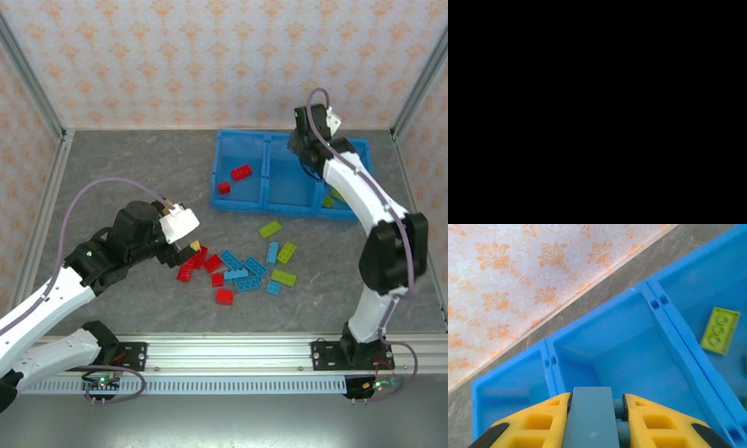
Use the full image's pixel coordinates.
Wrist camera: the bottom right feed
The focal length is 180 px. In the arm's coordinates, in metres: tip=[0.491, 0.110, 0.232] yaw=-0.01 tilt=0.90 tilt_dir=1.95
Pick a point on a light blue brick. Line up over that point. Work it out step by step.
Light blue brick: pixel (590, 420)
Spot straight below the gripper: (600, 403)
Offset right in the picture ≈ 0.007 m (measured parallel to the ground, though from here the point appears left of the landing spot)
Offset up in the picture ≈ -0.006 m
Picture right, in the arm's axes = (cos(yaw), sin(yaw)) = (cos(-0.01), sin(-0.01)) = (1.000, -0.010)
Picture up, in the arm's axes = (-sin(yaw), cos(yaw)) = (0.010, 1.000)
Move = offset right · picture right + offset up · picture up = 0.007 · (1.000, -0.010) + (-0.006) · (0.010, 1.000) = (0.007, -0.006) m
Target = tip + move = (0.491, 0.110) + (0.007, -0.006) = (0.498, 0.104) m
Length of the move = √(0.007² + (-0.006)²) = 0.009 m
Lined up to begin with (within 0.02 m)? 0.009 < 0.02, so yes
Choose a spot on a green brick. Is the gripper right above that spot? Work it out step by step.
Green brick: pixel (720, 330)
Spot straight below the gripper: (600, 403)
Offset right in the picture ≈ 0.093 m
Offset up in the picture ≈ 0.095 m
Picture right, in the arm's axes = (cos(yaw), sin(yaw)) = (cos(-0.01), sin(-0.01)) = (1.000, -0.010)
Picture up, in the arm's axes = (-sin(yaw), cos(yaw)) = (0.010, 1.000)
Move = offset right · picture right + offset up · picture up = 0.093 · (1.000, -0.010) + 0.095 · (0.010, 1.000) = (0.094, 0.094) m
Target = tip + move = (0.491, 0.110) + (0.094, 0.094) = (0.585, 0.204) m
Length of the move = √(0.094² + 0.094²) = 0.133 m
Lined up (within 0.02 m)? 0.133 ≥ 0.02, so no
